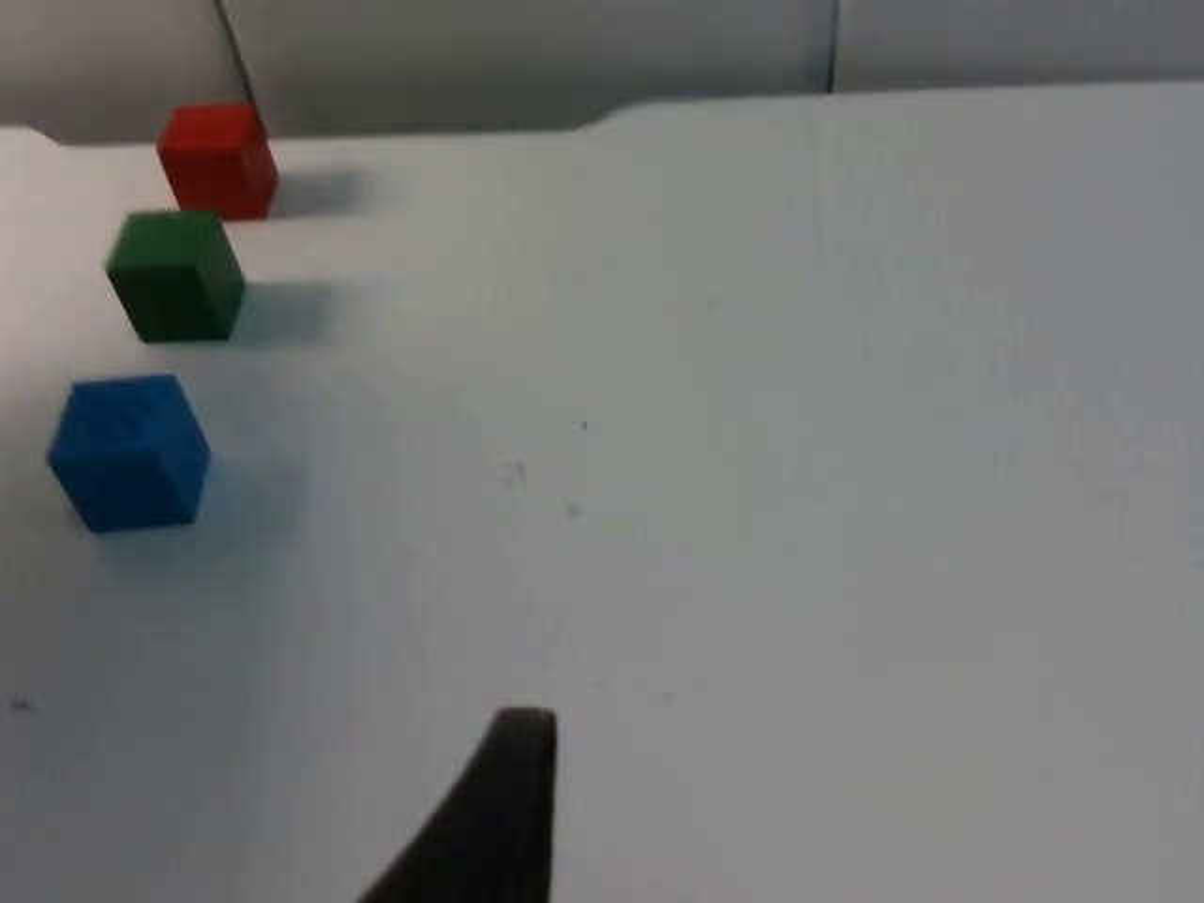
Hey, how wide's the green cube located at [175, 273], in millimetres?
71 millimetres

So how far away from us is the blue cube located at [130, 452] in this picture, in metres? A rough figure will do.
0.51 metres

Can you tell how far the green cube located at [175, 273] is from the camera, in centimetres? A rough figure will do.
60 centimetres

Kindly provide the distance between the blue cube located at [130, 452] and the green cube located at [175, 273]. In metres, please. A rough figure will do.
0.13 metres

